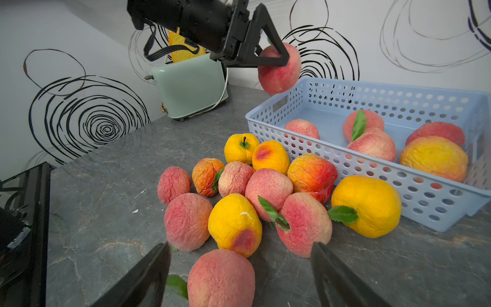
| the leaf at <341, 213> separation from fingertips | 0.168 meters |
| L/R of the orange peach at <312, 173> w.r.t. gripper | right |
| tool tip to the pale blue perforated basket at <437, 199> along axis | 0.092 meters |
| the pale blue perforated basket left or right of hand | right |
